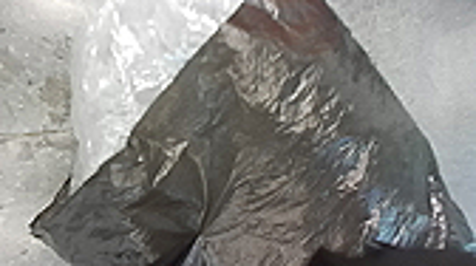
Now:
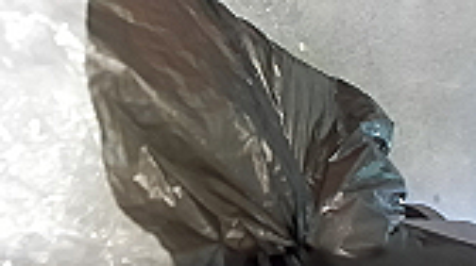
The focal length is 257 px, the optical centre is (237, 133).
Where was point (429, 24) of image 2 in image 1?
[455, 118]
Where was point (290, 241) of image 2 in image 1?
out of view
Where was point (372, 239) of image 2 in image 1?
out of view
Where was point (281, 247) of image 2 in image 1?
out of view
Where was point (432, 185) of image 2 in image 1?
out of view
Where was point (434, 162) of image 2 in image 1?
out of view
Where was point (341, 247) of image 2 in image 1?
out of view
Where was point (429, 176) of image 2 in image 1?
out of view
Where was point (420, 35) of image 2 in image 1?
[446, 129]
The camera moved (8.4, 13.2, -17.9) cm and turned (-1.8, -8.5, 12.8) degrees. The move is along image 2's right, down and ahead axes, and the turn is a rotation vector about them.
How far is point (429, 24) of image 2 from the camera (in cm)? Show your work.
Same point in image 1: (455, 118)
Lens distortion: small
With the camera's turn undone = (455, 118) rotated by (1.8, 8.5, -12.8) degrees = (520, 46)
Shift in x = 520 − 429 = 91 px
Pixels from centre = 520 − 237 = 283 px
Depth = (focal length × move right − pixels from centre × move ahead) ÷ shift = (257 × 8.4 − 283 × (-17.9)) ÷ 91 = (2158.8 − (-5065.7)) ÷ 91 = 7224.5 ÷ 91 = 79.4 cm
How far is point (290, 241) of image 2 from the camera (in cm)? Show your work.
Same point in image 1: out of view, so can't triangulate
Estimated depth ≈ 11.9 cm
